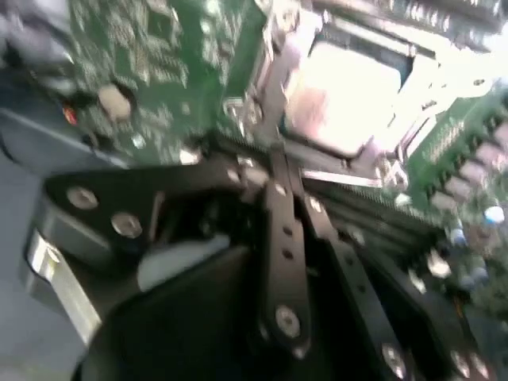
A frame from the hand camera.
Question: Teleop here, how wide is the small silvery-white square cpu so I can set the jaws? Use cm. Number only.
Answer: 4.8

